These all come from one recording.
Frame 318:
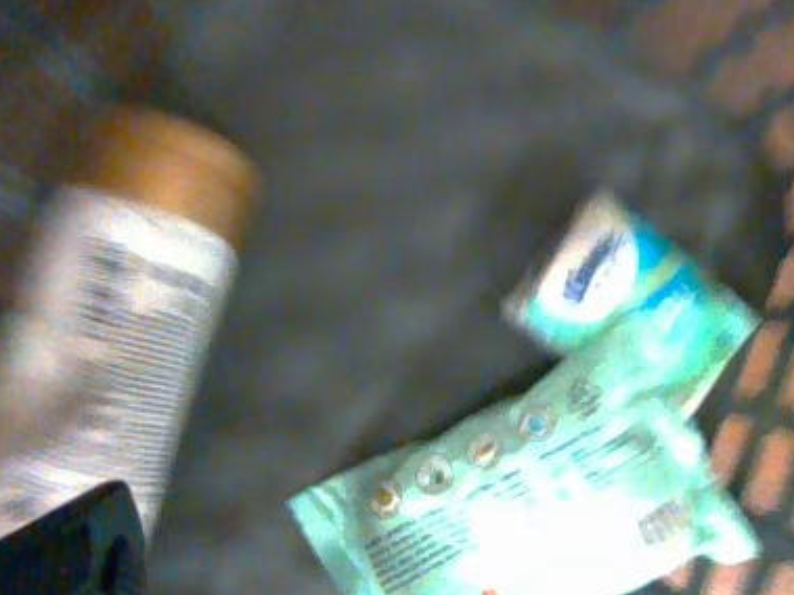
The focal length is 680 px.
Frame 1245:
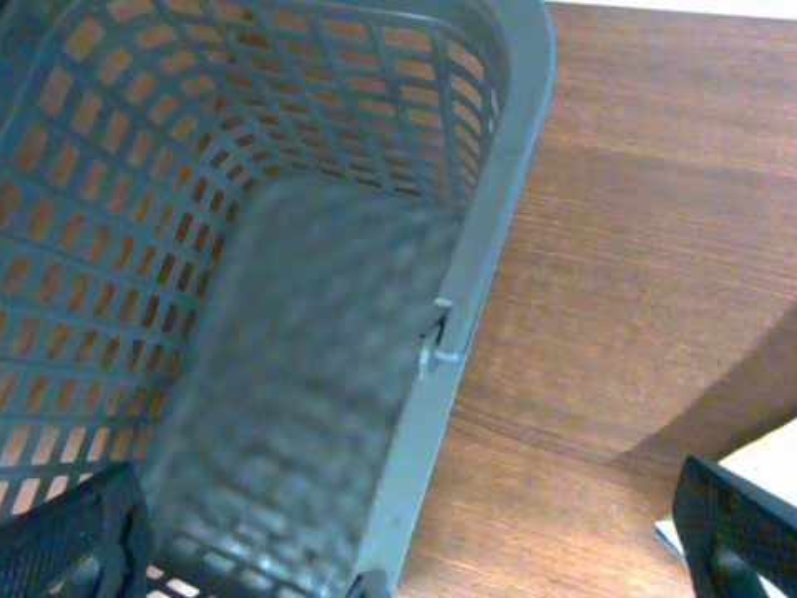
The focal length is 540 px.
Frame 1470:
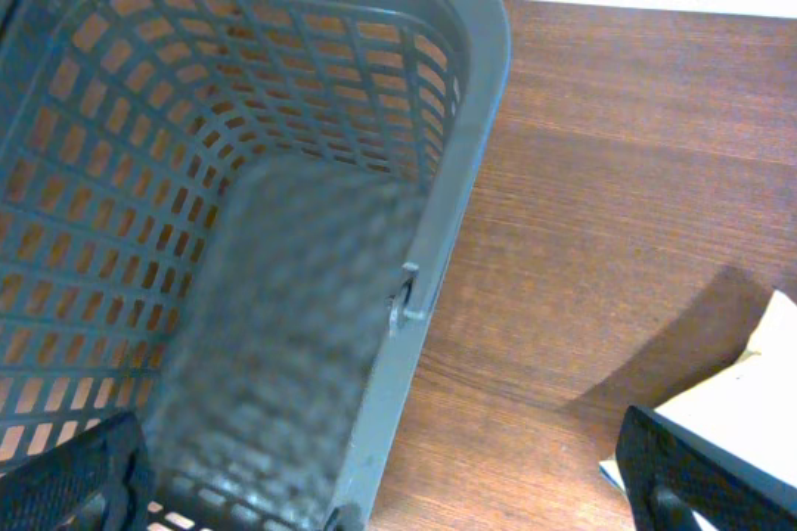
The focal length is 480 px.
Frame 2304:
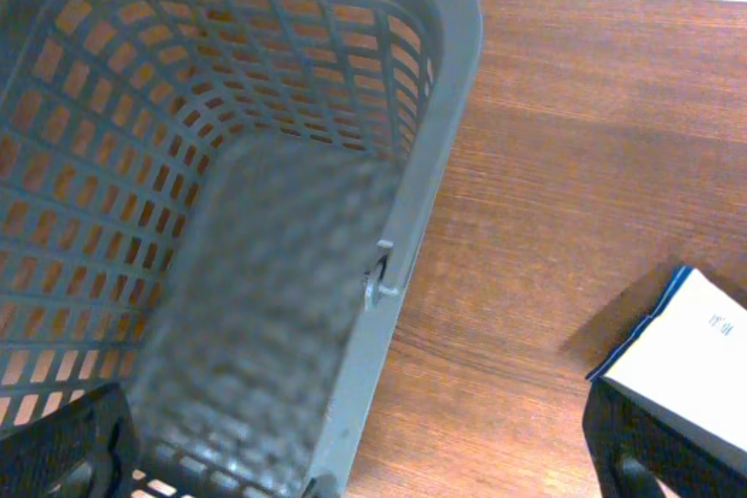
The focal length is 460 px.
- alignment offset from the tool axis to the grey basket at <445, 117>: right 3.8 centimeters; up 3.3 centimeters
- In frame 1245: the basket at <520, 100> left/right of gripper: right
